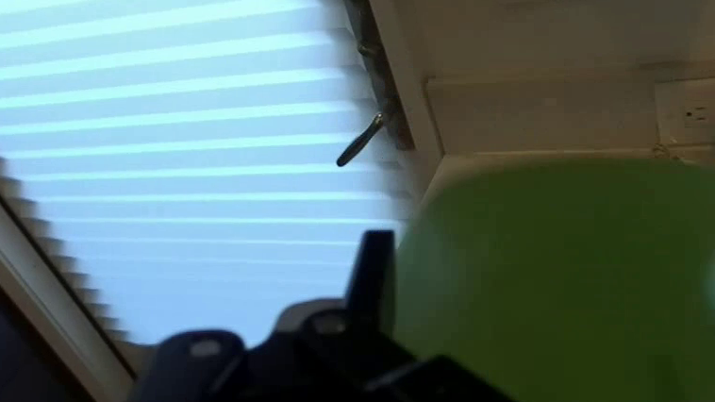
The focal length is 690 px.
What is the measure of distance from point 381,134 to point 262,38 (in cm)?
20.0

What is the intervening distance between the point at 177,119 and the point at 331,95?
0.279 m

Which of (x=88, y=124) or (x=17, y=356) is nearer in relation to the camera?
(x=88, y=124)

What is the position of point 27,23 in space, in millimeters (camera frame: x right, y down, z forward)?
(-475, -261, 1073)

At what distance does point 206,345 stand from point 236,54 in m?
0.886

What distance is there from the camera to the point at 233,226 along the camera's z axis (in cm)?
121.1

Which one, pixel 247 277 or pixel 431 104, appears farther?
pixel 247 277

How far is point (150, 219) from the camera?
128.5 centimetres

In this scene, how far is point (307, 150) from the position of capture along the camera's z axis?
1.024 metres

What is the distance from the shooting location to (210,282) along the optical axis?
134.2 centimetres

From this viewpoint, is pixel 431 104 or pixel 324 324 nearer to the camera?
pixel 324 324

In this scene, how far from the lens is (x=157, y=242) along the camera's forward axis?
1326 mm

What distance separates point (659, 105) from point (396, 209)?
43.4 centimetres

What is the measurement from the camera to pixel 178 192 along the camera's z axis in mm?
1202

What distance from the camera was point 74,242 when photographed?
1.430m

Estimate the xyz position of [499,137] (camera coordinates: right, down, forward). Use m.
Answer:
(0.175, -0.078, 0.837)

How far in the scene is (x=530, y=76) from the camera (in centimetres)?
76.9

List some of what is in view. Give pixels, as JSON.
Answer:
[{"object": "lid", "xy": [557, 337]}]
